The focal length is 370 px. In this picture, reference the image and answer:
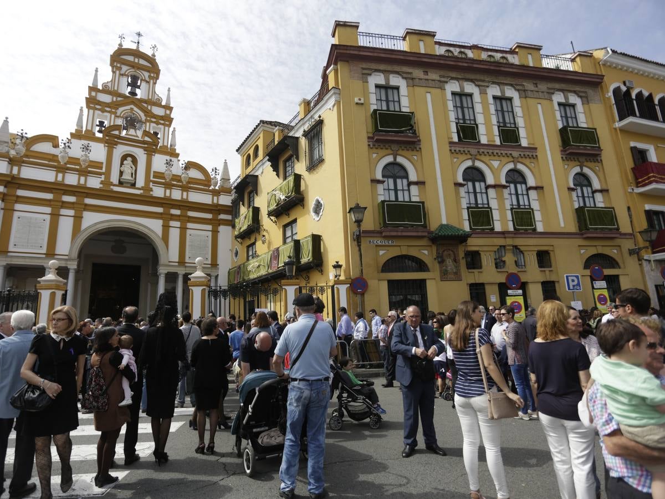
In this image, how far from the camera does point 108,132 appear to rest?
22304 millimetres

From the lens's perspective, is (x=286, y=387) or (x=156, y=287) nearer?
(x=286, y=387)

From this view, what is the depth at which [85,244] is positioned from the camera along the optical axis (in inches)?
925

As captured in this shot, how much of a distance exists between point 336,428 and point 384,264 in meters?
9.20

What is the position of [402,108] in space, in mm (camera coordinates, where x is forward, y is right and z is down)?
(16451, 3057, -6164)

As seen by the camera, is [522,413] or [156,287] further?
[156,287]

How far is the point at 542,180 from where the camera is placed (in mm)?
16967

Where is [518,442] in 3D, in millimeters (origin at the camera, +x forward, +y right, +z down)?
(5333, 2619, 2712)

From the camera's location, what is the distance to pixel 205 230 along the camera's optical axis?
24.0 metres

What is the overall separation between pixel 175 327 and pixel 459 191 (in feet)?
45.6

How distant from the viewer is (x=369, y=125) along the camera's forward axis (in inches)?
625

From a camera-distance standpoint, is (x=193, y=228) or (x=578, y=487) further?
(x=193, y=228)

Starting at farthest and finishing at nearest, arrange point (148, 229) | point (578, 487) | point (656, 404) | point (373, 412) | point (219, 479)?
point (148, 229) > point (373, 412) > point (219, 479) > point (578, 487) > point (656, 404)

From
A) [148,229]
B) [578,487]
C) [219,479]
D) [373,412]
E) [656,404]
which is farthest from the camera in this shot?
[148,229]

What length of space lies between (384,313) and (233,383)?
608cm

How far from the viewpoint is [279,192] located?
19.0 m

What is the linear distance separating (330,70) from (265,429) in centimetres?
1575

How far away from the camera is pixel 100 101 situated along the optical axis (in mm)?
23974

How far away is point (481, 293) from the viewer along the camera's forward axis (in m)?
15.4

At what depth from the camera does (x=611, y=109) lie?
19228mm

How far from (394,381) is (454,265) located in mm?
6516

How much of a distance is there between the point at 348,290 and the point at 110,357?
10.4 metres

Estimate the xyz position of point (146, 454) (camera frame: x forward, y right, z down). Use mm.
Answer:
(5106, -2601, 2859)
